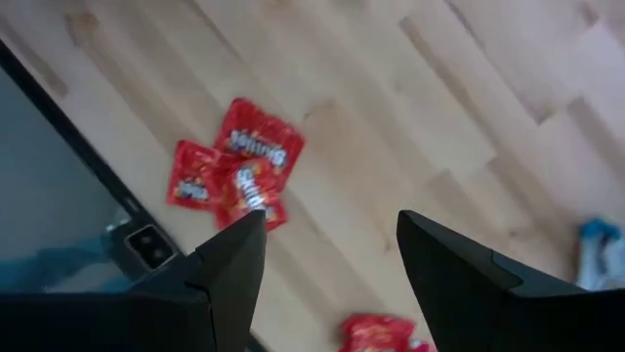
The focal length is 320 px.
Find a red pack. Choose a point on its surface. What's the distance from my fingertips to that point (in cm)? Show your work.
Where the fingertips would meet: pixel (341, 228), depth ≈ 10.9 cm
Red pack: pixel (255, 136), depth ≈ 31.0 cm
Ahead = object depth - fingertip depth = 31.0 - 10.9 = 20.1 cm
Right of the fingertips ≈ -6.5 cm
Down from the fingertips ≈ -5.5 cm
Distance = sqrt(ahead^2 + right^2 + down^2) = sqrt(20.1^2 + (-6.5)^2 + (-5.5)^2) = 21.8 cm
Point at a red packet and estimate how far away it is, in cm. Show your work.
Position in the image: (191, 192)
Edges: (191, 207), (203, 147)
Apparent size = sqrt((203 - 191)^2 + (207 - 147)^2) = 61 px
Actual size ≈ 6.5 cm
Distance = focal length * actual size / apparent size = 320 * 6.5 / 61 = 34.1 cm
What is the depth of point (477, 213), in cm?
30.8
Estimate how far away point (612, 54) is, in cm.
27.4
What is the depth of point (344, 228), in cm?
32.5
